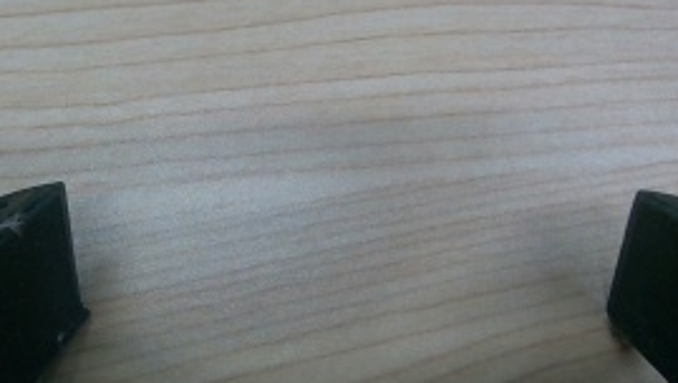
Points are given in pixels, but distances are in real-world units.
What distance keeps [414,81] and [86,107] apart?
0.230 ft

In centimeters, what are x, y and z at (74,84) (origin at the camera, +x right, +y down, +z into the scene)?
(-5.7, -2.3, 11.3)

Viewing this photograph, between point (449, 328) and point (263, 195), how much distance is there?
4.3 centimetres

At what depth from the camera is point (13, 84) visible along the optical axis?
112 mm

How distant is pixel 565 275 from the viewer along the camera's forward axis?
0.105 m

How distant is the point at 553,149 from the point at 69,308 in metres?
0.095

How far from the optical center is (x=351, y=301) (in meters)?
0.100

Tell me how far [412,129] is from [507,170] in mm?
21

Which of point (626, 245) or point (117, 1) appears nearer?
point (626, 245)

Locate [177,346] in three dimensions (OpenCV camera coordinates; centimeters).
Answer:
(-2.9, 2.7, 9.4)

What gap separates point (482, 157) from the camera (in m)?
0.114

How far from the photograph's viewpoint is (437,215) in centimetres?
10.8

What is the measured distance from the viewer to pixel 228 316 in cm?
9.7

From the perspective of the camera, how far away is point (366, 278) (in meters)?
0.102

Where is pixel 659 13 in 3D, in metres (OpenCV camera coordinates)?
(0.073, -0.041, 0.132)

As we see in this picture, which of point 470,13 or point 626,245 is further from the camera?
point 470,13

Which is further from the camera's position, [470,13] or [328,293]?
[470,13]

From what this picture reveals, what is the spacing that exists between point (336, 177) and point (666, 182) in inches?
2.60

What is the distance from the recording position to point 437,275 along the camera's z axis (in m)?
0.103

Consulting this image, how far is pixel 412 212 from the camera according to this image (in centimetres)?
10.8

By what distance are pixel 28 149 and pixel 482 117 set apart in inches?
3.70
